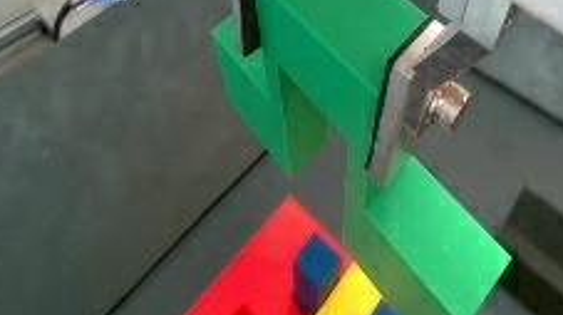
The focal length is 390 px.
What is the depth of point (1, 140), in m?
0.367
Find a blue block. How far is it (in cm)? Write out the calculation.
Location: (316, 266)
Edge pixels: (296, 298), (333, 248)
Span in pixels = sqrt((333 - 296)**2 + (298 - 248)**2) = 62 px
Physical span ~ 5.3 cm
Depth = focal length * physical span / span in pixels = 390 * 5.3 / 62 = 33.3 cm
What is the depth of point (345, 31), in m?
0.134
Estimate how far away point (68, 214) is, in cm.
39.6
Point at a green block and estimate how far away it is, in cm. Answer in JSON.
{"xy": [331, 26], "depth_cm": 13.6}
